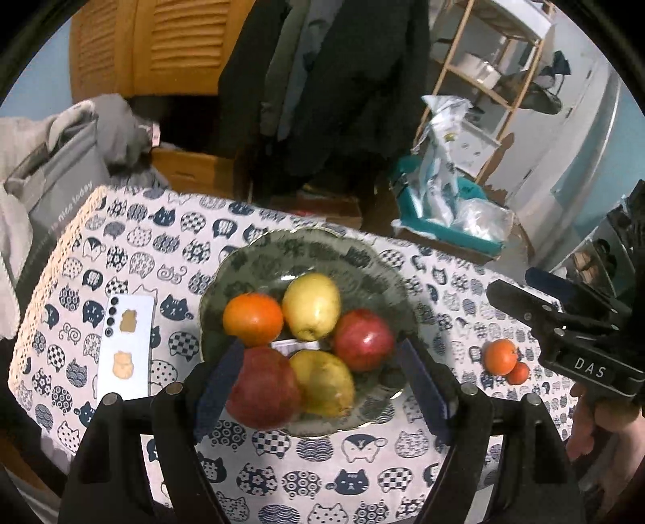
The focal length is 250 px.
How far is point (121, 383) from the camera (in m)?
0.192
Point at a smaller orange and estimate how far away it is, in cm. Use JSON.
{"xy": [520, 373], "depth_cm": 30.3}
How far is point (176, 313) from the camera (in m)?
0.273
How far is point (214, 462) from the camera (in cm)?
18.2
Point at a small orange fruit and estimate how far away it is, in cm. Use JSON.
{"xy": [254, 317], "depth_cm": 24.0}
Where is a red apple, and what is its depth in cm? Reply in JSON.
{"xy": [363, 341], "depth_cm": 23.3}
